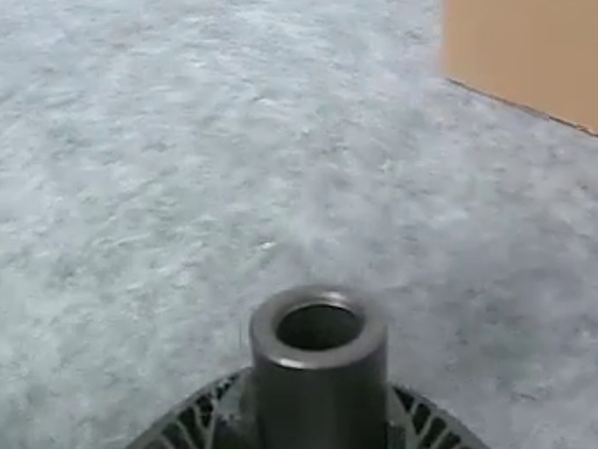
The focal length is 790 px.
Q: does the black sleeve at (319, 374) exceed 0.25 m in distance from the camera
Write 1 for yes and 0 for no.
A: 0
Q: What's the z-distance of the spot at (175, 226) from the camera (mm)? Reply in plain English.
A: The distance between the lens and the spot at (175, 226) is 298 mm.
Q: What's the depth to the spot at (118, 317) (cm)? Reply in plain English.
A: The spot at (118, 317) is at a depth of 27.6 cm.
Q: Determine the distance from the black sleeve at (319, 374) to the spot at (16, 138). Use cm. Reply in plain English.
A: The direct distance between the black sleeve at (319, 374) and the spot at (16, 138) works out to 25.7 cm.
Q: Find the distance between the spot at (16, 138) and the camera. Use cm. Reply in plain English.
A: The distance from the camera to the spot at (16, 138) is 33.2 cm.
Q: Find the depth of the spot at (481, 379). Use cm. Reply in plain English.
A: The camera is separated from the spot at (481, 379) by 24.8 cm.
